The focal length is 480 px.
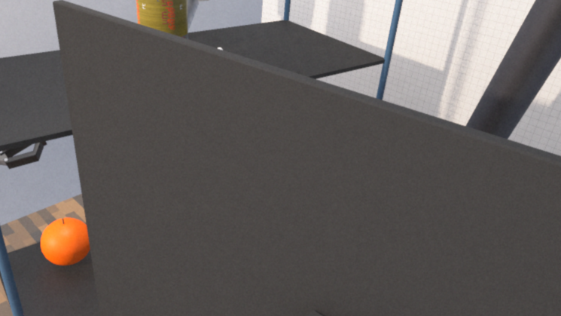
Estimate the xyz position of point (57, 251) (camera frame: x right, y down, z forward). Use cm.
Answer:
(-30.7, 12.9, 64.5)

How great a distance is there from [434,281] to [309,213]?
73 mm

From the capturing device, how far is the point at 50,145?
2485mm

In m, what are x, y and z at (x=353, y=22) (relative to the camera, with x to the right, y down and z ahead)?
(0.132, -0.246, 0.870)

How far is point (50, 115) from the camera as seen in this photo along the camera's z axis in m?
0.452

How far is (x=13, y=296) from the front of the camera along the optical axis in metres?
0.464

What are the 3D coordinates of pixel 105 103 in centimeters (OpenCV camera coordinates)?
(-13.0, -4.0, 34.8)

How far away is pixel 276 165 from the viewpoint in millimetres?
271

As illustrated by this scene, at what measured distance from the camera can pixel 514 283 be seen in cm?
21.5

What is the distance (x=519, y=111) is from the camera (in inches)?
21.81

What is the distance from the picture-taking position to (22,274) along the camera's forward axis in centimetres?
65.8

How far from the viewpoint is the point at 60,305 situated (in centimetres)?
61.8

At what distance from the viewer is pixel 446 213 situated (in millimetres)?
221
